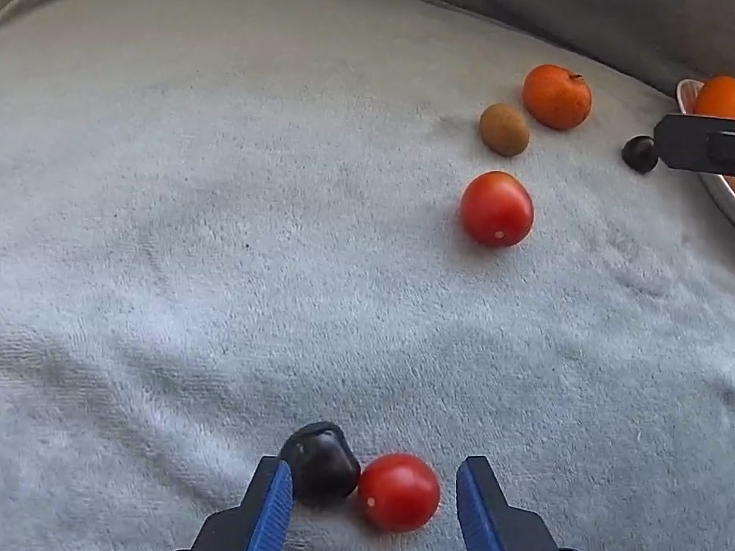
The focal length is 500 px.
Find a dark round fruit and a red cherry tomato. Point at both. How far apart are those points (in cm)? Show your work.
Dark round fruit: at (323, 466), depth ~ 14.0 cm
Red cherry tomato: at (399, 491), depth ~ 14.0 cm
Offset in the image plane ~ 2.3 cm
Depth offset = 14.0 - 14.0 = 0.0 cm
Straight-line distance = sqrt(offset in the image plane**2 + depth offset**2) = sqrt(2.3**2 + 0.0**2) = 2.3 cm
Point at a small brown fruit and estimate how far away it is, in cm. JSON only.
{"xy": [503, 127], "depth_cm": 22.2}
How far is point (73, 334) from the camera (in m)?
0.149
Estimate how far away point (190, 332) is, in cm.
16.1
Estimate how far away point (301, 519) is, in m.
0.144
